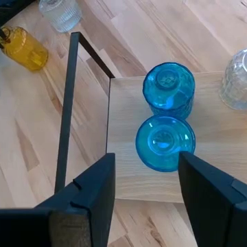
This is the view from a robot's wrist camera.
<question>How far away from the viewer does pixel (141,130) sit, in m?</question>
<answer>Maybe 0.269 metres.</answer>
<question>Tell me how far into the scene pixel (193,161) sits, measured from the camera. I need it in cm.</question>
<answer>Pixel (193,161) sits about 9.1 centimetres away.</answer>
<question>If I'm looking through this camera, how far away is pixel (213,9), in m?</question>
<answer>It's 0.410 metres away.</answer>
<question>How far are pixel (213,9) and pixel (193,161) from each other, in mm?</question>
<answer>Just about 415 millimetres.</answer>
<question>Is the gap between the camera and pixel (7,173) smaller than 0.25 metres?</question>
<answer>No</answer>
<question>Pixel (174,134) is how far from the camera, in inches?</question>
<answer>About 9.8 inches.</answer>
